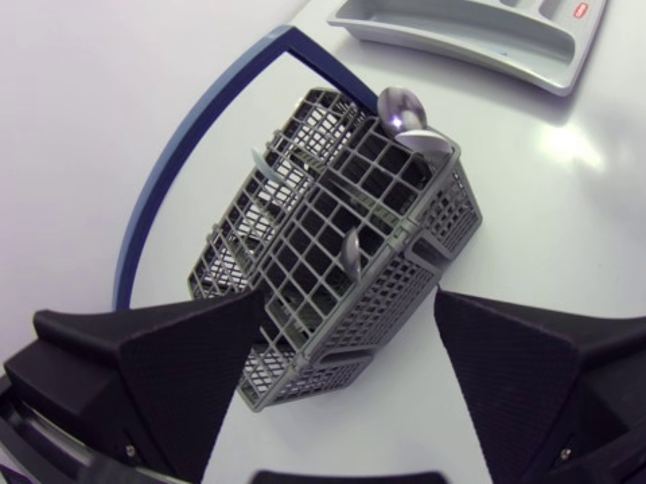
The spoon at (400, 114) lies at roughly 5.7 in from the camera.
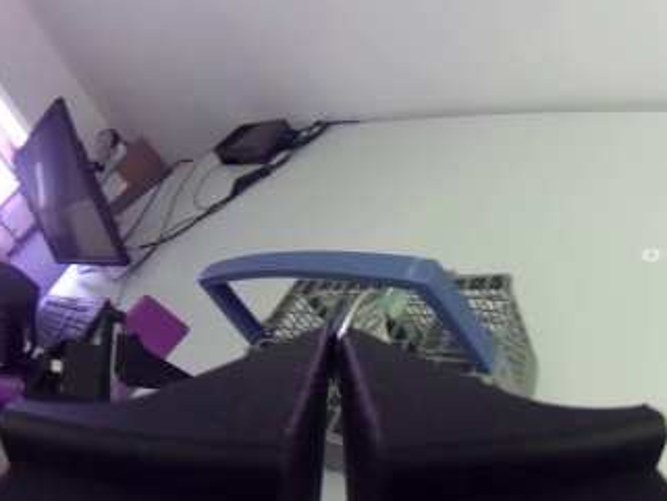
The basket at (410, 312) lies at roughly 13.8 in from the camera.
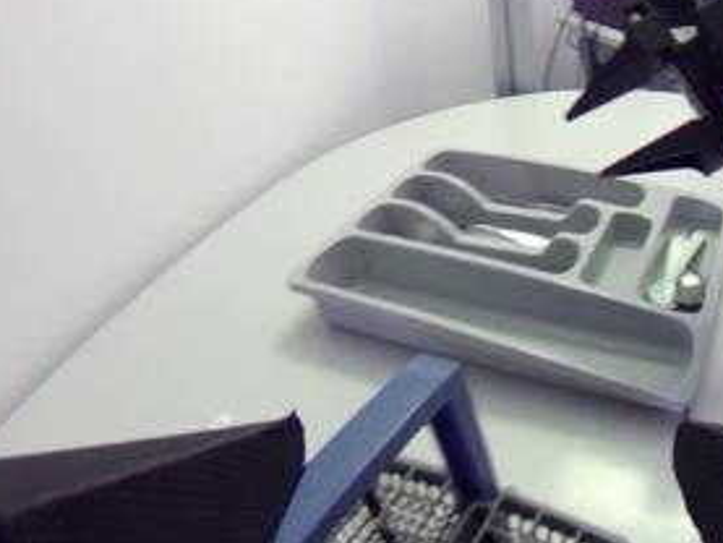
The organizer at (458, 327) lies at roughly 17.4 in from the camera.
